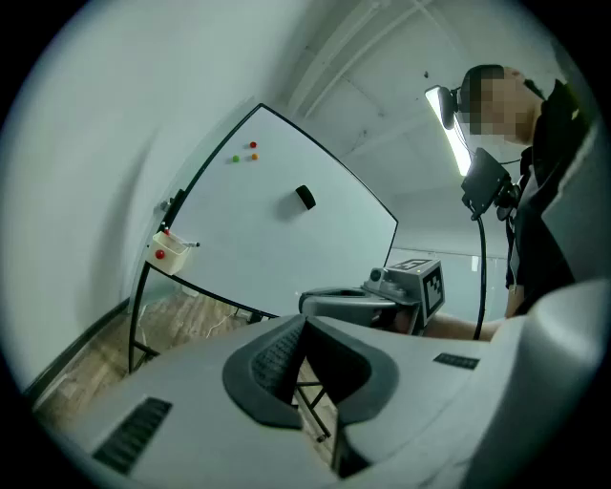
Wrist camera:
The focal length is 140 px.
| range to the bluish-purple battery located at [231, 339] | not in the image |
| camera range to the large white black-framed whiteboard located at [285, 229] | 0.625 metres |
